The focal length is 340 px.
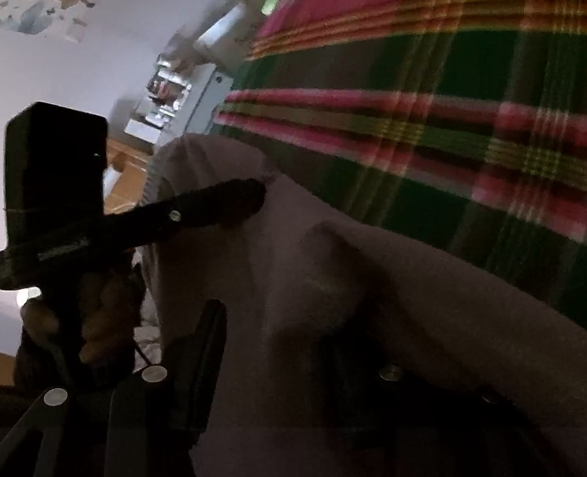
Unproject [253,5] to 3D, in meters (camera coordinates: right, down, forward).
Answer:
(-0.161, -0.989, 1.191)

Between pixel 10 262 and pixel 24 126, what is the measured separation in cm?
8.0

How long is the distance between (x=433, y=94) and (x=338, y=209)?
70 millimetres

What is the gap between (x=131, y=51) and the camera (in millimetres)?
1245

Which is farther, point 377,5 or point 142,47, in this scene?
point 142,47

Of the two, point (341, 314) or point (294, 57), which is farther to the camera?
point (294, 57)

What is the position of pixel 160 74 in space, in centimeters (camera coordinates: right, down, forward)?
(-55.5, -68.8, 123.2)

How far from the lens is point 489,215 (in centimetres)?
10.0

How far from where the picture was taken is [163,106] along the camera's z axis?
3.959ft

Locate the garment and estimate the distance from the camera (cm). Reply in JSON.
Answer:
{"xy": [443, 337], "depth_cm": 8.1}

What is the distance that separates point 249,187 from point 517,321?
151mm

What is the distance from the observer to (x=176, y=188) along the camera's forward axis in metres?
0.267

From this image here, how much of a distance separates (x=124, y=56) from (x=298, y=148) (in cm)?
149.5

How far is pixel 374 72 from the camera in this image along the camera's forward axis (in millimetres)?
164

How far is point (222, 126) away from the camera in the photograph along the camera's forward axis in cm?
33.3

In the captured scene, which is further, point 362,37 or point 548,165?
point 362,37

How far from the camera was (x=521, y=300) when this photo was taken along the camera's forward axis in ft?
0.227

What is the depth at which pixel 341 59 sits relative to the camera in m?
0.193
